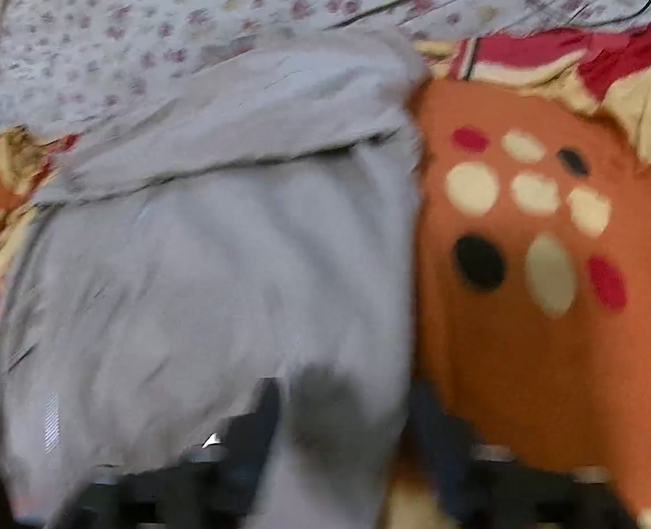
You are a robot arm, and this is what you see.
Does the camera see the point at (x=117, y=152) at a greater distance than the point at (x=457, y=374)? Yes or no?

yes

In terms of depth, which comes first from the camera: the point at (x=327, y=320) or the point at (x=379, y=476)?

the point at (x=379, y=476)

Is the point at (x=100, y=148) nearer to the camera than the point at (x=327, y=261), or the other way round?

the point at (x=327, y=261)

In the actual world, the point at (x=457, y=374) is how far from the point at (x=327, y=261)? No need to be exact.

3 inches

What is the direct line distance between the point at (x=379, y=476) and the point at (x=327, y=320)? No need to be exact.

3 inches

distance camera the point at (x=428, y=249)
No need to be exact.

7 inches

